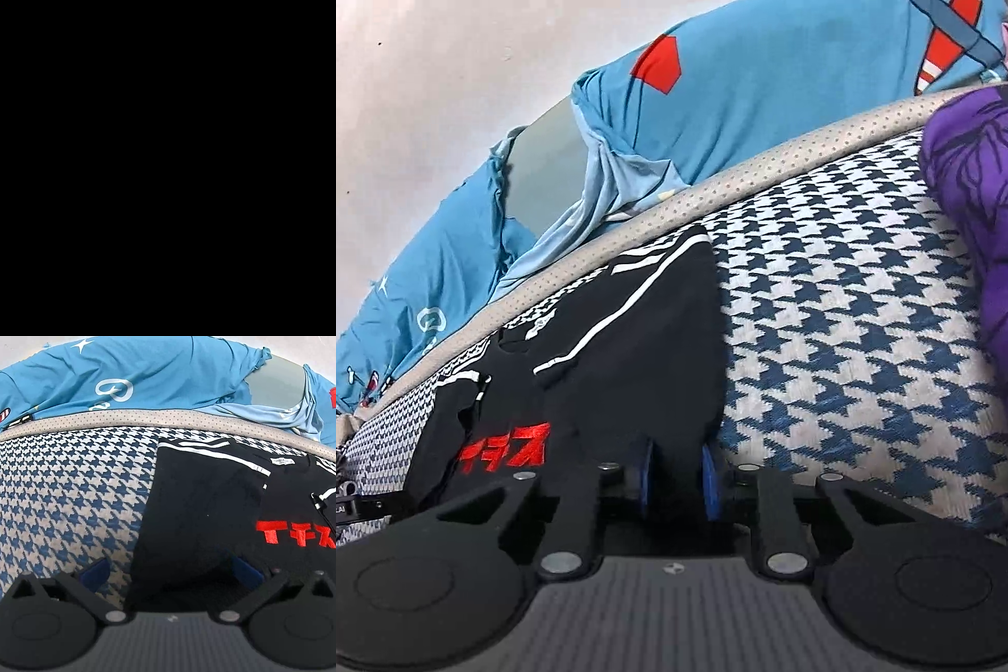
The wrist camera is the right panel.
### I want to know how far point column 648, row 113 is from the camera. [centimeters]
32.0 centimeters

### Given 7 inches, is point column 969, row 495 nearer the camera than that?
Yes

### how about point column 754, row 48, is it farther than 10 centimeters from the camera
Yes

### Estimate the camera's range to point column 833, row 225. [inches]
8.4 inches

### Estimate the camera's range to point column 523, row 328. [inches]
13.7 inches

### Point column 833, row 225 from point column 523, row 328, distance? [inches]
11.1 inches

